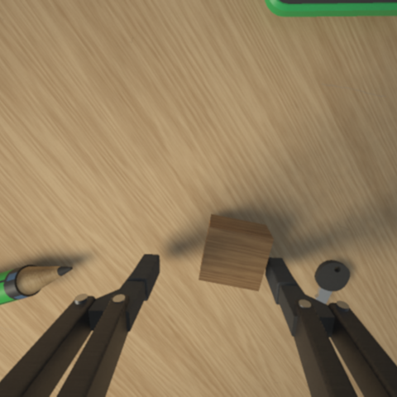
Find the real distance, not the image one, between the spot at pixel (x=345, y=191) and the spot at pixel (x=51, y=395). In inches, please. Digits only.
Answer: 10.1
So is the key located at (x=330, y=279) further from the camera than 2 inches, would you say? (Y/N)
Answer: Y
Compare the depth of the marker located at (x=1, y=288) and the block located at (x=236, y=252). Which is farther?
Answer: marker
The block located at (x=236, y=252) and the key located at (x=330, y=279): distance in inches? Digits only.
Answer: 2.6
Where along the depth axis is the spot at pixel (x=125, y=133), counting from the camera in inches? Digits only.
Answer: 5.0
